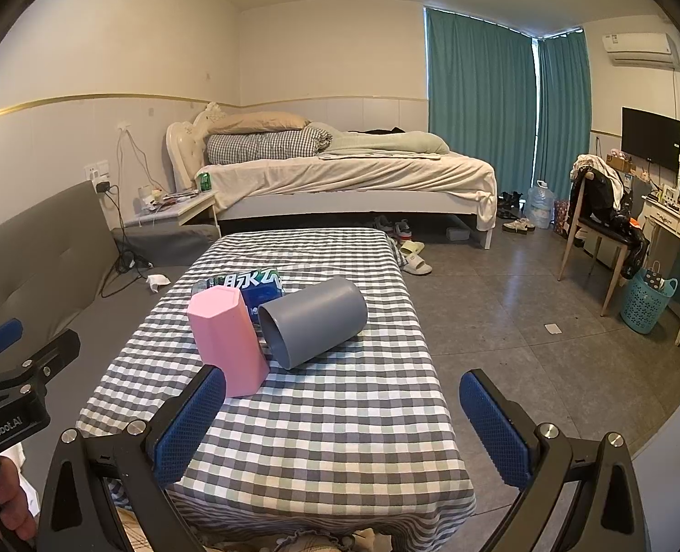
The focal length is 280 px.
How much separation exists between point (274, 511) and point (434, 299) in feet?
4.10

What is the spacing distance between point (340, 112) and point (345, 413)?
3.20m

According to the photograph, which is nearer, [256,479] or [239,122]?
[256,479]

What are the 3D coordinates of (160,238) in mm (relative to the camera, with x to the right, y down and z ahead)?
(-728, -158, 970)

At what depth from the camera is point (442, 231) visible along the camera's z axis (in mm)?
2061

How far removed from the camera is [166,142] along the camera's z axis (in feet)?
4.58

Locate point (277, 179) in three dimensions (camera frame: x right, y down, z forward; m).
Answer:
(-0.381, -0.596, 1.635)

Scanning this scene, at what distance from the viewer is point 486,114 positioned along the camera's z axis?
2.68 metres

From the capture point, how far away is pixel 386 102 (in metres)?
2.70

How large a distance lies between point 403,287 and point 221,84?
2.87 metres

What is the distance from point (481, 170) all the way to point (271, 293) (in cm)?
171.9

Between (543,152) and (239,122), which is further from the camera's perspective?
(543,152)

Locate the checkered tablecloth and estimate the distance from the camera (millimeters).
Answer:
(298,437), 205 millimeters

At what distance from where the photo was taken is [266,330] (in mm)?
301

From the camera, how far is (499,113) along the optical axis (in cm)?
265.3

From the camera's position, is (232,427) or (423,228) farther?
(423,228)

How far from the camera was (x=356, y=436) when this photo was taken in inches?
8.06

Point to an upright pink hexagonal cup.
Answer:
(225,341)

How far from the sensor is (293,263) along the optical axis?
501 mm
